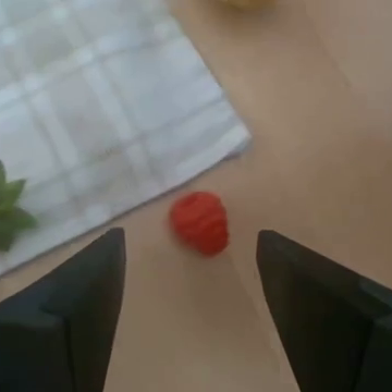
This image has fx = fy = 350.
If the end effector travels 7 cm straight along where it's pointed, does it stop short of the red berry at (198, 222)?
nope
